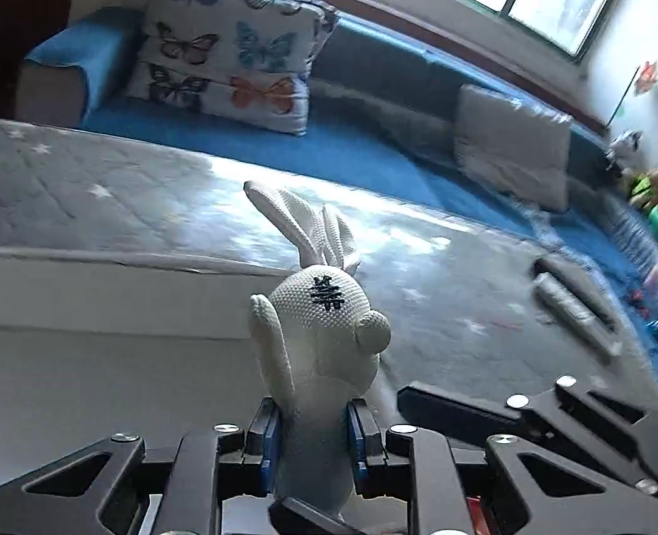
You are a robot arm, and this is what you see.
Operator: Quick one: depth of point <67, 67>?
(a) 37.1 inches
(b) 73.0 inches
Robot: (a) 37.1 inches
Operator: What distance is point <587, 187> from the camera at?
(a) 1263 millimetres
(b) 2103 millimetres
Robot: (b) 2103 millimetres
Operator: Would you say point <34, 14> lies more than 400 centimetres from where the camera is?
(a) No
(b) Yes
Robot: (a) No
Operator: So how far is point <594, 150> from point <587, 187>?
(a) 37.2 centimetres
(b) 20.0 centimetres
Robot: (b) 20.0 centimetres
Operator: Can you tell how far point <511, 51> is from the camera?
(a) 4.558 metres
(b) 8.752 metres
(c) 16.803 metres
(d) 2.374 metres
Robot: (d) 2.374 metres
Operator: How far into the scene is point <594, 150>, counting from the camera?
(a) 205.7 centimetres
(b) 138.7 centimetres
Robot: (a) 205.7 centimetres
